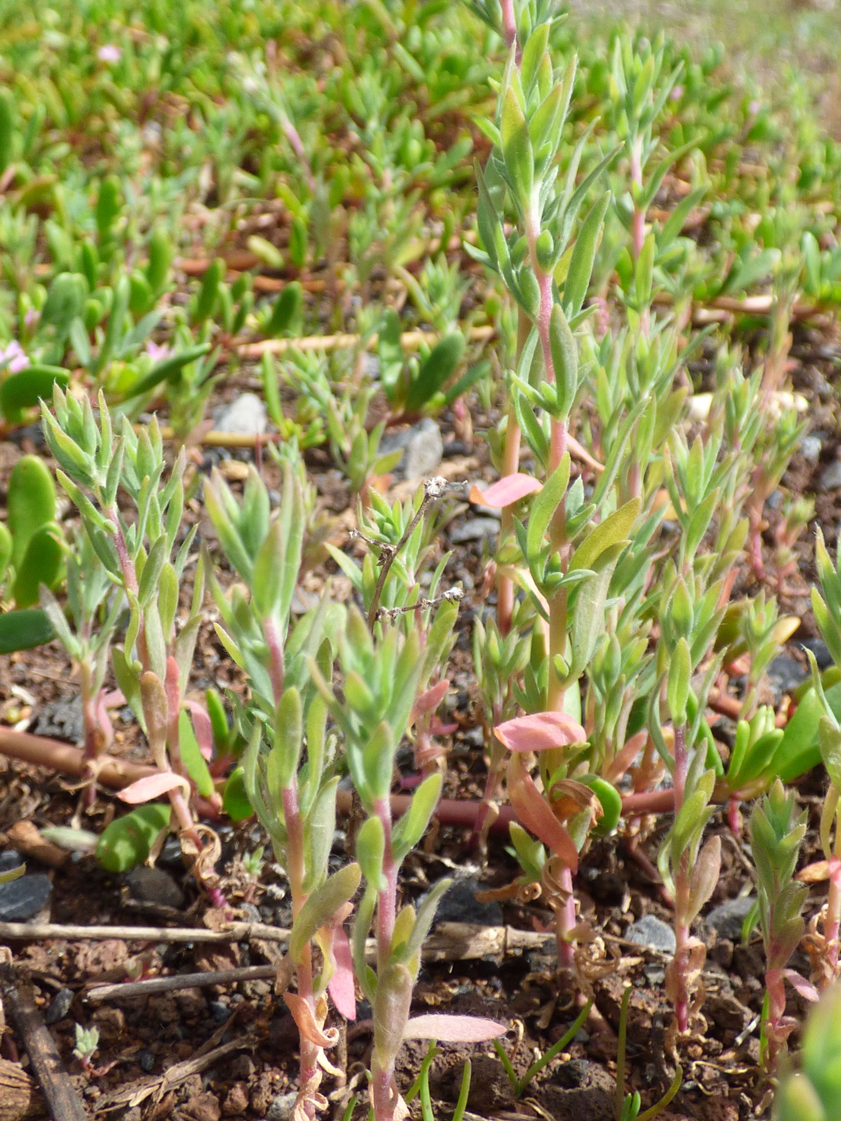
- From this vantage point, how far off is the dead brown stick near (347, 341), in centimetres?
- About 44.2 cm
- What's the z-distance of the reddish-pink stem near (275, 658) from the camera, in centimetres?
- About 21.5 cm
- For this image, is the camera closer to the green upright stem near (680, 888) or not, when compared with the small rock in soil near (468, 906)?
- Yes
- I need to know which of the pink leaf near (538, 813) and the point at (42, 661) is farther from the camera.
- The point at (42, 661)
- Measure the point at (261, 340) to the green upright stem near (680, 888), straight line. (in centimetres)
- About 25.4 cm
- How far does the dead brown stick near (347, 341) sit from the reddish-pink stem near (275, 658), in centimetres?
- About 23.9 cm
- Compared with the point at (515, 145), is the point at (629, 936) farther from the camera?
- Yes
